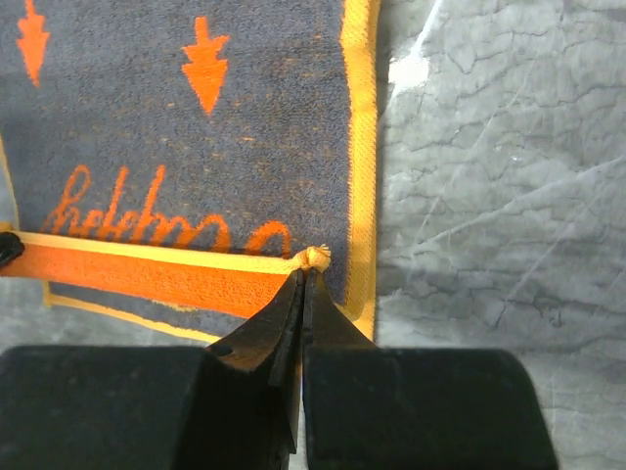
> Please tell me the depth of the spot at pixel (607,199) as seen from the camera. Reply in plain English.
Looking through the camera, the spot at pixel (607,199) is about 12.2 cm away.
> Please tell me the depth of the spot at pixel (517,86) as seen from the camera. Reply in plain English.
Looking through the camera, the spot at pixel (517,86) is about 12.5 cm away.
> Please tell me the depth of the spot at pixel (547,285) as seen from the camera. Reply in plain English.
Looking through the camera, the spot at pixel (547,285) is about 13.6 cm away.
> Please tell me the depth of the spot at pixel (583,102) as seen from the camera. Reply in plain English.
Looking through the camera, the spot at pixel (583,102) is about 11.8 cm away.
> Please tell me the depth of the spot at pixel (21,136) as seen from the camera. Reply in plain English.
Looking through the camera, the spot at pixel (21,136) is about 23.8 cm away.
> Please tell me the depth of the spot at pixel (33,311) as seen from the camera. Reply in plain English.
Looking through the camera, the spot at pixel (33,311) is about 29.7 cm away.
